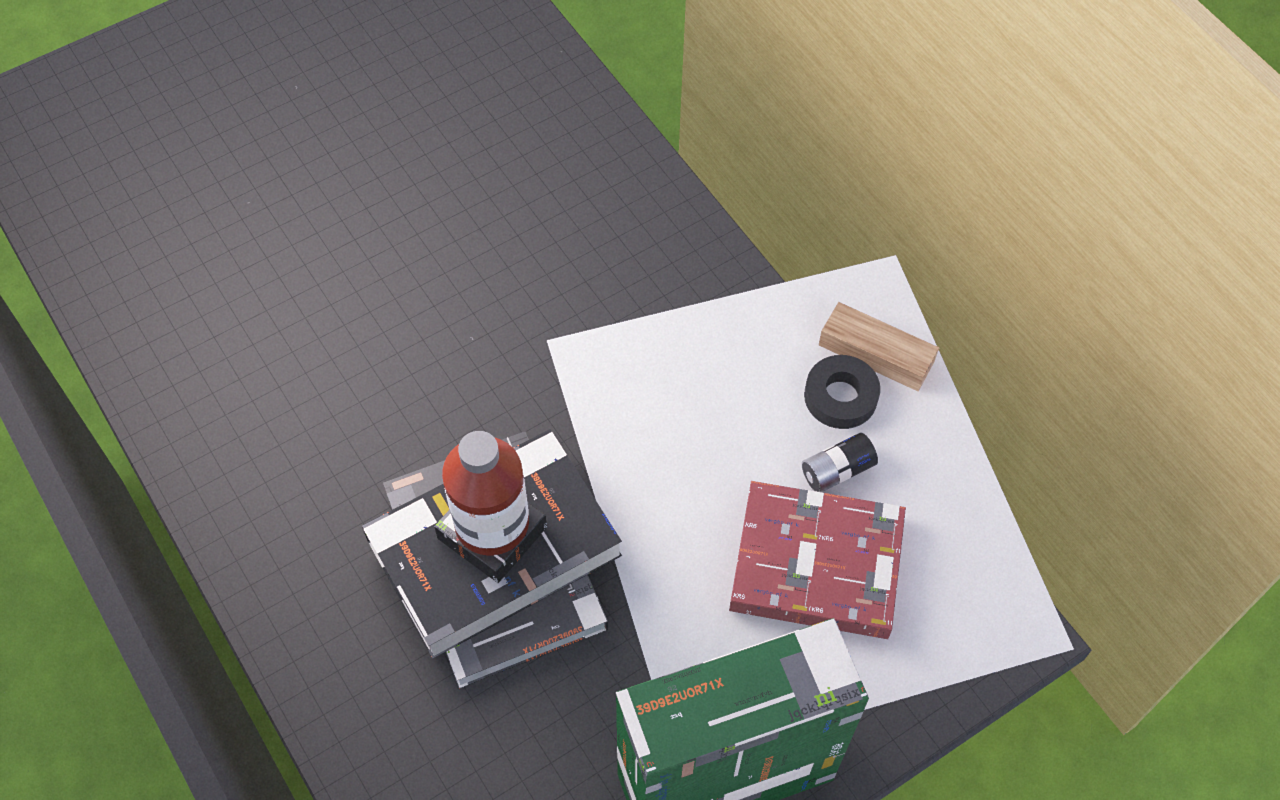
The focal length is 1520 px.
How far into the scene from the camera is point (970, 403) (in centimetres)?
205.6

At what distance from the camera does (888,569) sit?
51.63 inches

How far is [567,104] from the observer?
159.1 cm

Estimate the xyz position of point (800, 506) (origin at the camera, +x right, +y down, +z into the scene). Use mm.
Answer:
(141, 94, 1340)

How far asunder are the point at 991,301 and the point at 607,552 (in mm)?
781

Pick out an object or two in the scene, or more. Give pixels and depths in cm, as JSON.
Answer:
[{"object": "book", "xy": [464, 590], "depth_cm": 126.9}, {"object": "box", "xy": [819, 559], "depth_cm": 131.6}]

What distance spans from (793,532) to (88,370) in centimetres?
67.6

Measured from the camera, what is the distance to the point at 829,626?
108.4 centimetres

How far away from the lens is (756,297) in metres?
1.475

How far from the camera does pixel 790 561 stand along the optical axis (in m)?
1.314

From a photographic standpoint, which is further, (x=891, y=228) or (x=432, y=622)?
(x=891, y=228)

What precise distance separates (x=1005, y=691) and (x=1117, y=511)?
2.128 ft

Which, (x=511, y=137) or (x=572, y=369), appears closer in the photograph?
(x=572, y=369)

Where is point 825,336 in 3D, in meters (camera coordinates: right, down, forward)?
(0.174, -0.060, 1.430)

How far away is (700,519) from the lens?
136.0 centimetres

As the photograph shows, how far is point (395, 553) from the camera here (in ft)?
4.215

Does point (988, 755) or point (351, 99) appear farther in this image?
point (988, 755)
